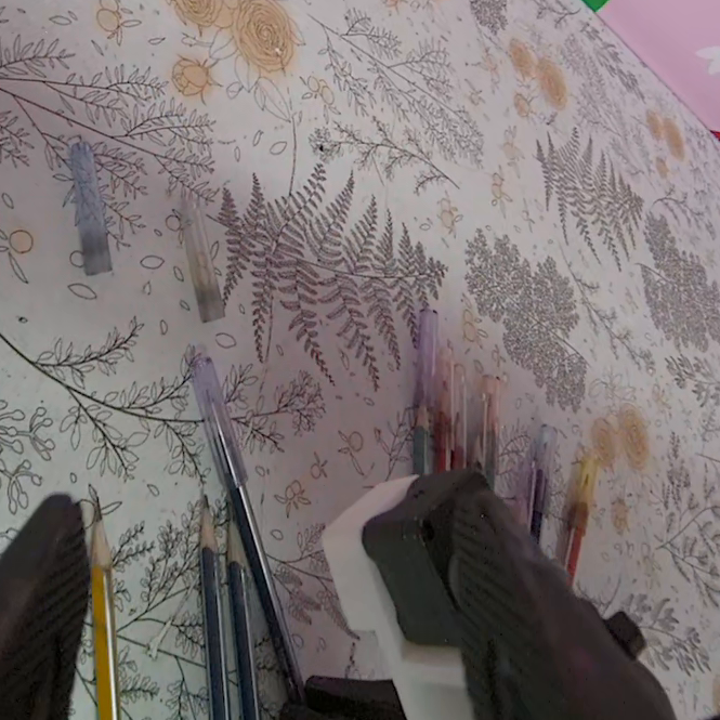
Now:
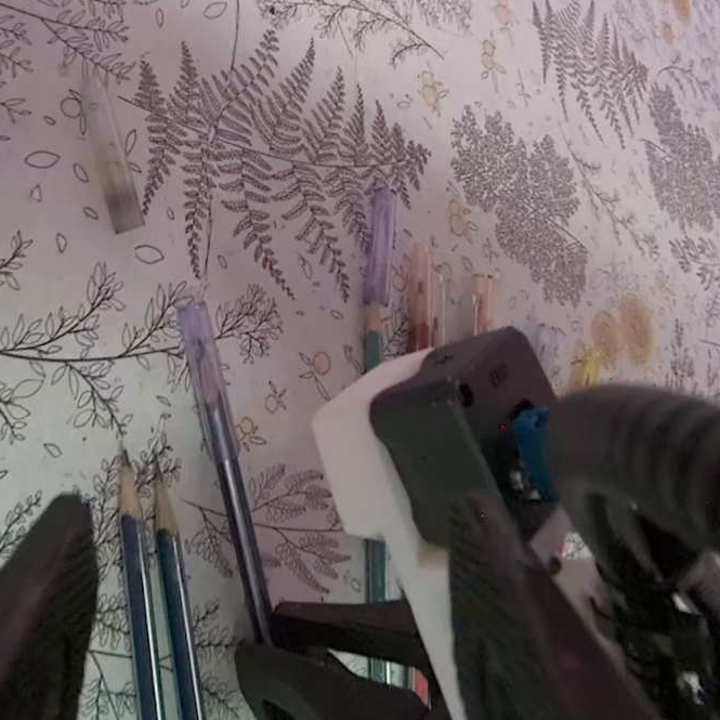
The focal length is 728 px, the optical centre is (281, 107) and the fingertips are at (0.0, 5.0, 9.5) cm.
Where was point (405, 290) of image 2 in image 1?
[429, 384]
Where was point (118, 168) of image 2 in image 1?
[205, 271]
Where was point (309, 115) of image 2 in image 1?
[348, 233]
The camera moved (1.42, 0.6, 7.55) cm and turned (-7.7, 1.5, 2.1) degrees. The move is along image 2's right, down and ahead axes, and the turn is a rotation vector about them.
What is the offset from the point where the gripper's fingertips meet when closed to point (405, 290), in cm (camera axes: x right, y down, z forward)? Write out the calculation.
Same point in image 1: (429, 384)
Lens distortion: small, but non-square pixels can throw off triangulation
Depth by eye ~ 30.7 cm
Right of the camera ~ 5.3 cm
Down from the camera ~ 7.2 cm
From the fingertips = (right, down, depth) - fingertips = (5.3, 7.2, 30.7) - (0.0, 5.0, 9.5) = (5.3, 2.2, 21.2) cm
Between the fingers? no
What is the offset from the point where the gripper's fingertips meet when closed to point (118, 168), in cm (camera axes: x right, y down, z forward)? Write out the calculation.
Same point in image 1: (205, 271)
Lens distortion: small
Without the rotation = (205, 271) rotated by (7.7, -1.5, -2.1) degrees = (192, 174)
Shift in x = 192 - 118 = 74 px
Pixels from centre = 192 - 281 = -89 px
Depth = (focal length * move right - pixels from centre * move ahead) / shift = (728 * 1.42 - (-89) * 7.55) / 74 = (1033.76 - (-671.95)) / 74 = 1705.71 / 74 = 23.1 cm
Right of the camera = (x - centre x) * depth / focal length = (118 - 281) * 23.1 / 728 = -5.2 cm
Down from the camera = (y - centre y) * depth / focal length = (168 - 107) * 23.1 / 728 = 1.9 cm
From the fingertips = (right, down, depth) - fingertips = (-5.2, 1.9, 23.1) - (0.0, 5.0, 9.5) = (-5.2, -3.1, 13.6) cm
Between the fingers? no
